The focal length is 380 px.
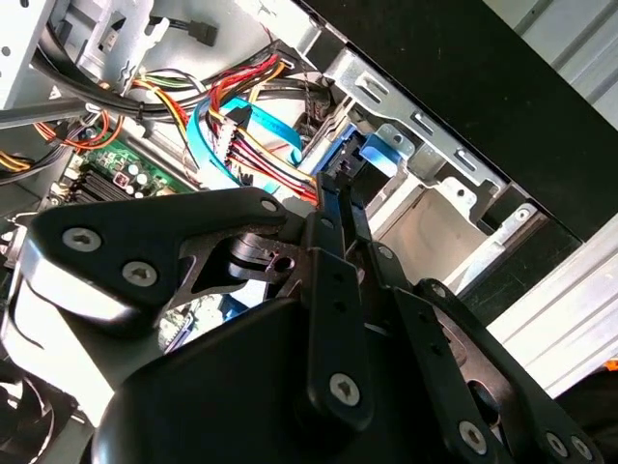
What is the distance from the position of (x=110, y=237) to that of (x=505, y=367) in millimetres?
99

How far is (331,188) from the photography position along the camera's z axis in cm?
14.8

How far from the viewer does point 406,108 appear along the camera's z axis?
0.455ft

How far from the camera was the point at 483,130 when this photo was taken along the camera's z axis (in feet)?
0.444

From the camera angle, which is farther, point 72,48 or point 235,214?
point 72,48

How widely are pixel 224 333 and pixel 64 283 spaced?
0.029 m

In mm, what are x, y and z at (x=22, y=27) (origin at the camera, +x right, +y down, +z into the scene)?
(-106, -75, 140)

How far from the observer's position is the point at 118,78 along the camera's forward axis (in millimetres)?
244

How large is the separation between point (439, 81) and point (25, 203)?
0.339m

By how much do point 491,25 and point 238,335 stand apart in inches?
4.87

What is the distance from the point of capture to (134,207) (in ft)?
0.279

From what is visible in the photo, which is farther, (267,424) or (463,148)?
(463,148)

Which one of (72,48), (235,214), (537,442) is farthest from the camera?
(72,48)

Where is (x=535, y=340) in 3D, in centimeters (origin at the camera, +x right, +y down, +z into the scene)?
(22.5, 10.9, 37.3)

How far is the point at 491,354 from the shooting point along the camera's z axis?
0.102 m

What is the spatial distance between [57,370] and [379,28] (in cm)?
12.9

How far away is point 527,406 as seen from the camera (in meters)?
0.087

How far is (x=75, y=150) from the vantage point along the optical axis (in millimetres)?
295

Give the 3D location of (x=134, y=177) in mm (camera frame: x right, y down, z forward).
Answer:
(-141, -43, 310)

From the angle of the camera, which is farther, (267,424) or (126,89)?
(126,89)

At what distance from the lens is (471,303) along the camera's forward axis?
16.1 centimetres

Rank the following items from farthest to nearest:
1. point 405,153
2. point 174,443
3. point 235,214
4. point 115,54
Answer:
point 115,54 > point 405,153 > point 235,214 > point 174,443

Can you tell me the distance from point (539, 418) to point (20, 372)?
405mm
